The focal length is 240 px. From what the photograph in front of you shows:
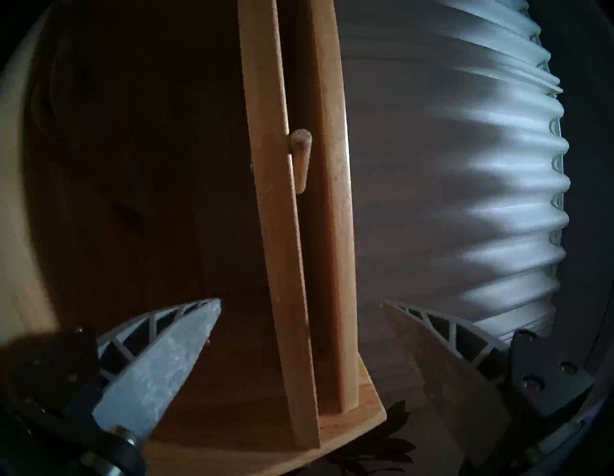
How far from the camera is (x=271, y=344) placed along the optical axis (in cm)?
26.7

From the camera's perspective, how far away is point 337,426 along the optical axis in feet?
0.511

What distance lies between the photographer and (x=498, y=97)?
97.5 cm

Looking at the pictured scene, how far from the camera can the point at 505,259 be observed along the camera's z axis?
1177 mm

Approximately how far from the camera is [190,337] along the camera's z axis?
82 mm

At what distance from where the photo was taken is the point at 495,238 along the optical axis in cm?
114.1

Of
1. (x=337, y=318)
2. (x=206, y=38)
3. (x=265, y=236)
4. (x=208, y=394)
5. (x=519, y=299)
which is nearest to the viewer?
(x=265, y=236)

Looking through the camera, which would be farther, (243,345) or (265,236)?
(243,345)

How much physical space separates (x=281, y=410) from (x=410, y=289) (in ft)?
3.557

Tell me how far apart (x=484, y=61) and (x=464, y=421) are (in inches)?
60.15

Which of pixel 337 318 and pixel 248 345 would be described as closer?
pixel 337 318

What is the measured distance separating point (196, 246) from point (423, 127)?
40.95 inches

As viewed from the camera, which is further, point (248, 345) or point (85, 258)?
point (248, 345)

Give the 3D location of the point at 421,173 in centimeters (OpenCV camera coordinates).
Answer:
(53.2, -28.2, 101.3)

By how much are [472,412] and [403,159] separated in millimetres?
1082

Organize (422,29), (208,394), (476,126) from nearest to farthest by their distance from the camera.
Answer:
1. (208,394)
2. (422,29)
3. (476,126)

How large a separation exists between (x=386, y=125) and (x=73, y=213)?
3.447ft

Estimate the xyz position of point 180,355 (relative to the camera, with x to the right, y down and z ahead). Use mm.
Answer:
(-43, 41, 75)

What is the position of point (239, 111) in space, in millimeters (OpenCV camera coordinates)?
(-105, -205, 366)

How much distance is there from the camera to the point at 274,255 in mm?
109

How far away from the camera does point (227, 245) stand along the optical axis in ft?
1.358

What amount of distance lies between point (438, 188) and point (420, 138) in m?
0.249

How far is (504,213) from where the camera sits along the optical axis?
3.667 feet
